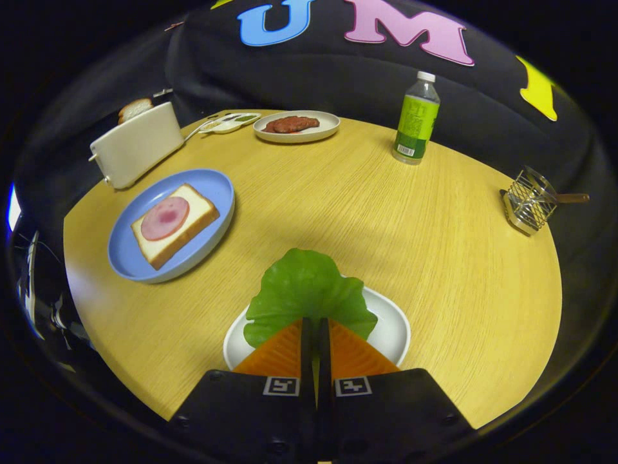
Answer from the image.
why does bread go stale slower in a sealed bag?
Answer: The bag slows moisture loss, so the bread dries out less quickly.
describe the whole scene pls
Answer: A wide-angle view shows a rounded light wood table with a gripper at the bottom edge, its orange-and-black fingers at a green leaf over a white dish. Around the table are a blue plate with bread and a round pink slice, a white toaster, a plate with a brown meat-like item, a green-labelled bottle and a small wire basket. Behind it is dark fabric with large colourful letters.
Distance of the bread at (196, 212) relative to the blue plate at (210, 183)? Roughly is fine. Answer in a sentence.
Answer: It comes to 83mm.
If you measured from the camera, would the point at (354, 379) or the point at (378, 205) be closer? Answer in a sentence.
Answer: The point at (354, 379) is nearer the lens.
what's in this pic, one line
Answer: A gripper holds a green lettuce leaf over a white dish on a wooden table with sandwich items, a toaster and a bottle around it.
